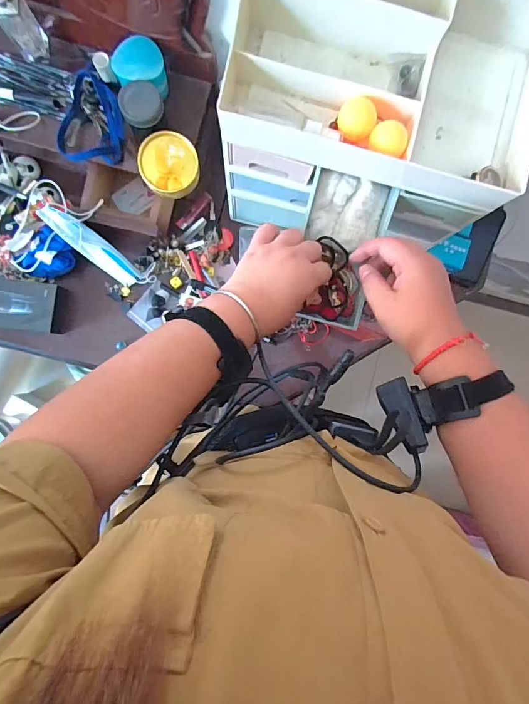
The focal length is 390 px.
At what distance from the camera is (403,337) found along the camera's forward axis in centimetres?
36.8

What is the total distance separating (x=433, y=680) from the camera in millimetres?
140

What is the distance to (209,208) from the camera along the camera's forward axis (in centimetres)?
68.2

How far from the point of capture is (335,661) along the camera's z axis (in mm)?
138

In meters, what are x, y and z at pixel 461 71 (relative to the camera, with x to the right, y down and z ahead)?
(0.219, -0.312, 0.438)

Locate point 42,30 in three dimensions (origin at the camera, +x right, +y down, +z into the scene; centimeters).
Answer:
(-31.9, -46.3, 56.5)

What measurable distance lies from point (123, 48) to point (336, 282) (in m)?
0.426

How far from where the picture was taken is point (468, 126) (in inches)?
17.13

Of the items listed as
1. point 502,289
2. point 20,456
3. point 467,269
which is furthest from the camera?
point 502,289

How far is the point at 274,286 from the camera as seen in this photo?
0.396 metres

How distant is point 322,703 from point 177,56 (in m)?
0.695

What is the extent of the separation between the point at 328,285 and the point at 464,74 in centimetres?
27.2

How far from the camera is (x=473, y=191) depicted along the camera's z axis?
42.4cm

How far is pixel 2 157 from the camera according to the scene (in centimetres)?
63.6

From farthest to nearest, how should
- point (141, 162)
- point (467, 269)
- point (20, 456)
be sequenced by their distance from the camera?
point (467, 269)
point (141, 162)
point (20, 456)

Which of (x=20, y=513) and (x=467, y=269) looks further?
(x=467, y=269)

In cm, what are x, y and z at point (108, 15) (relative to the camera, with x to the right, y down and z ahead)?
(-20.6, -44.5, 51.8)

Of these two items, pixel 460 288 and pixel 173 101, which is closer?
pixel 173 101

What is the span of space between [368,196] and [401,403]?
0.241 m

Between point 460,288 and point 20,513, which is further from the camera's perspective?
point 460,288

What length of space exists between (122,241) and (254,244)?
1.039 feet

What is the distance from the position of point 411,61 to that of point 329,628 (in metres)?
0.502

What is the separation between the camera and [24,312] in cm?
61.8
